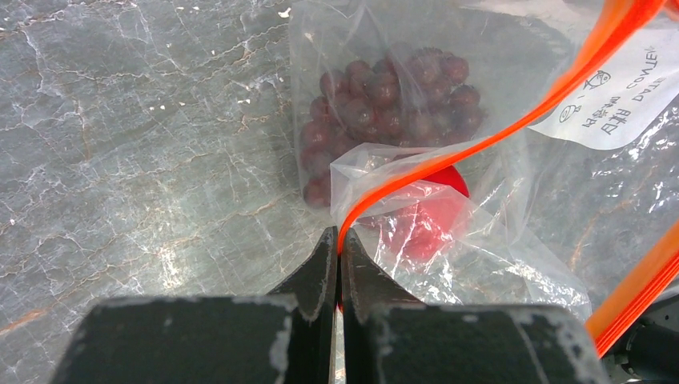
How far is it from the surface at x=43, y=29 over to the surface at x=247, y=245 (millimetres)? Just the number. 199
The surface at x=593, y=202 and the surface at x=321, y=56: which is further from the camera? surface at x=593, y=202
What's the distance between the surface at x=102, y=270 and the surface at x=488, y=184 (millimetres)? Just the number. 359
From where this photo was taken, how far away is the surface at x=488, y=184 (millimetres)? Just the number. 375
